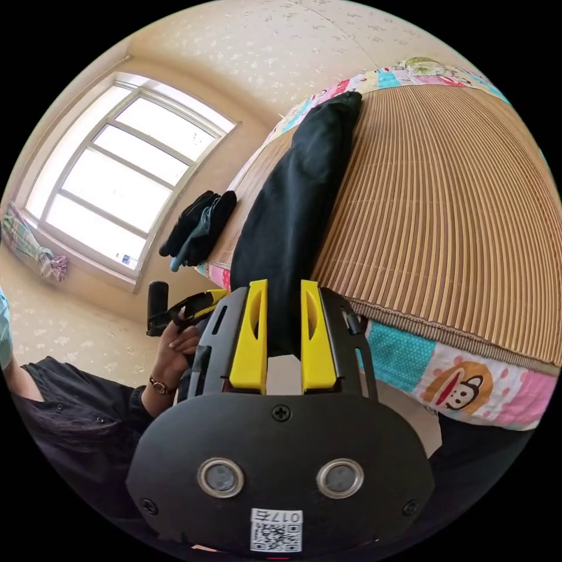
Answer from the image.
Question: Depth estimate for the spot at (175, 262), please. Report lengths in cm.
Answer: 62.0 cm

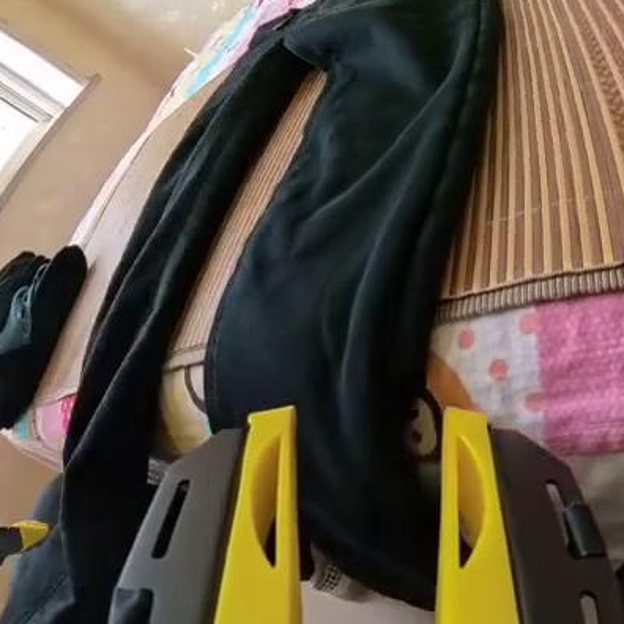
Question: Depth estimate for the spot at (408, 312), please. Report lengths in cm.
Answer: 20.4 cm

